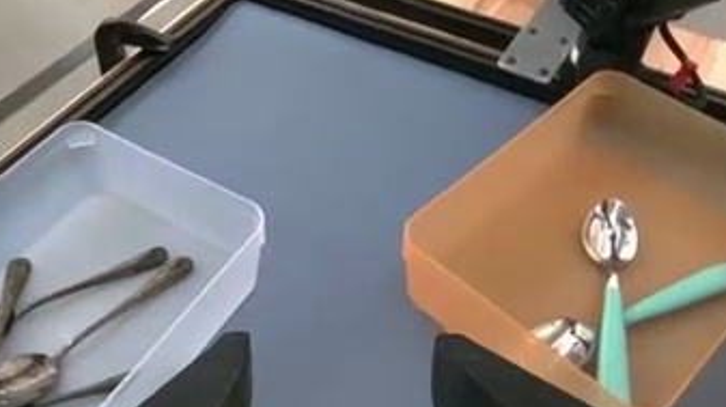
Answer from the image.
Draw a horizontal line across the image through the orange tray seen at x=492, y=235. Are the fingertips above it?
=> No.
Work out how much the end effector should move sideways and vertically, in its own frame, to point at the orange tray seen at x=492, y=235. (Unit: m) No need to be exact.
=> 0.15 m right, 0.12 m down.
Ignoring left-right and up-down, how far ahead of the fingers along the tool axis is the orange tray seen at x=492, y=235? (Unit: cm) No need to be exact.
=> Roughly 40 cm.
